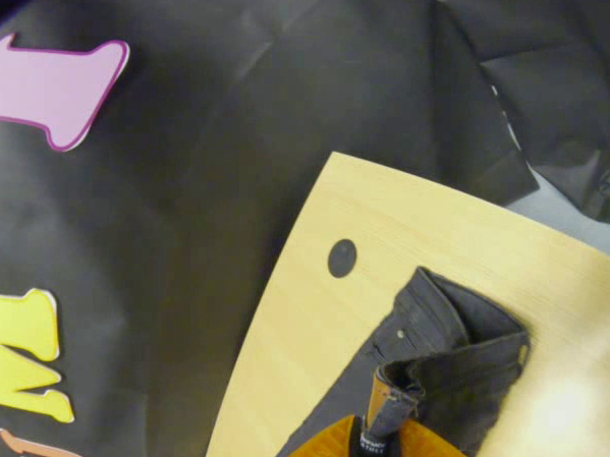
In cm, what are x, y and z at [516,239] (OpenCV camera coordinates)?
(18.5, 0.5, 24.7)

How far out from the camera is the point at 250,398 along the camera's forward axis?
528mm

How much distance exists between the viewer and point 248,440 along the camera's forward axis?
0.50 m

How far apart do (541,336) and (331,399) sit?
0.910ft

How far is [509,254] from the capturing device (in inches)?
9.78

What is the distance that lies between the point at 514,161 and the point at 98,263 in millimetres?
958

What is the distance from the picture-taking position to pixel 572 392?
6.28 inches

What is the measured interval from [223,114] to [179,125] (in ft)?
0.21

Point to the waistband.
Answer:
(396, 392)

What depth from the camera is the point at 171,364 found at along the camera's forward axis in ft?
1.62

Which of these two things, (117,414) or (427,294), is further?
(117,414)

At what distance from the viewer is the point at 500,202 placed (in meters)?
0.83

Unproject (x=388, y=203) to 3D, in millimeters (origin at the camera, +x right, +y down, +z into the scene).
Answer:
(101, -37, 395)

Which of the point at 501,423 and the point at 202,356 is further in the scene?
the point at 202,356

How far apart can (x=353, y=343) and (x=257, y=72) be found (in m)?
0.43

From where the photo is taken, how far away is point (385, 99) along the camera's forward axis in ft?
1.62

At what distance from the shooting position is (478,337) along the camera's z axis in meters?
0.24
